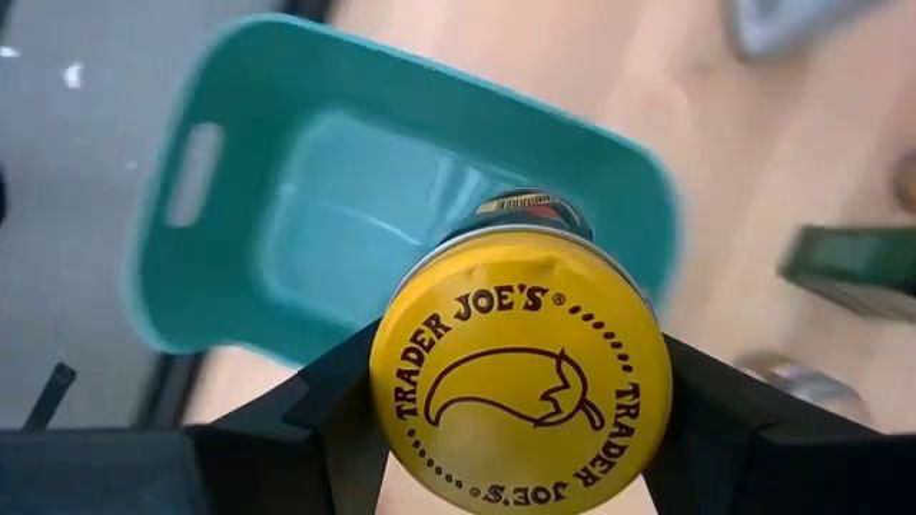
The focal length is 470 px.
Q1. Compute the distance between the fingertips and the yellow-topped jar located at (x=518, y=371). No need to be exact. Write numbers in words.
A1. Four centimetres.

